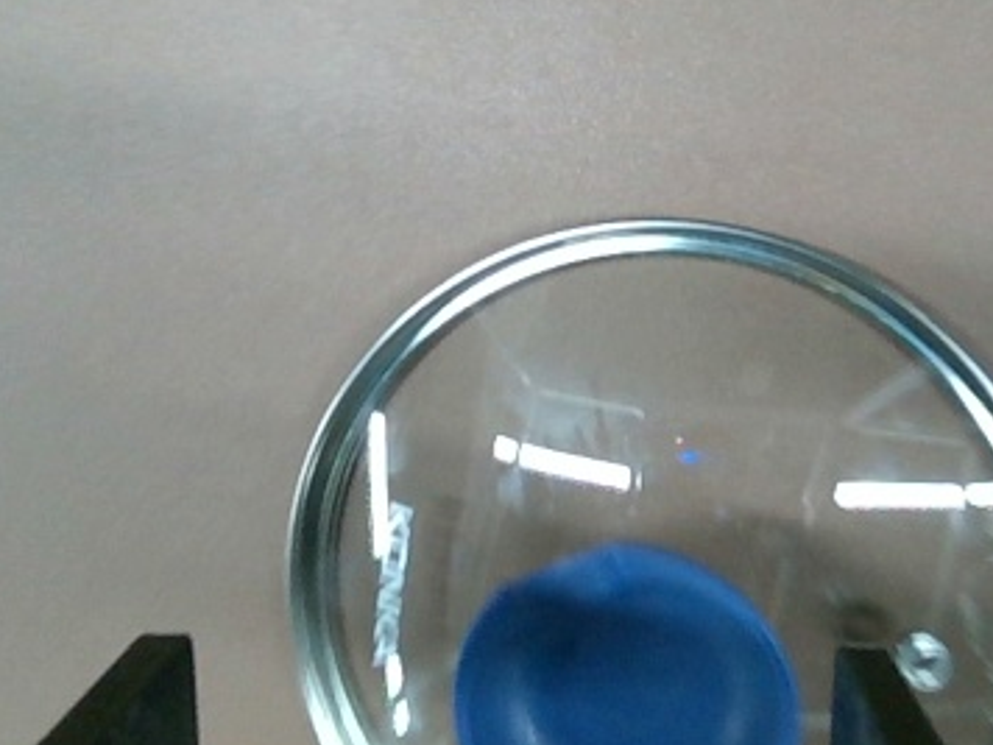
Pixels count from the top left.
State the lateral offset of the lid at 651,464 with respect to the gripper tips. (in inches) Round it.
right: 1 in

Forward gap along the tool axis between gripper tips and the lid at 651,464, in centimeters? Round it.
8 cm

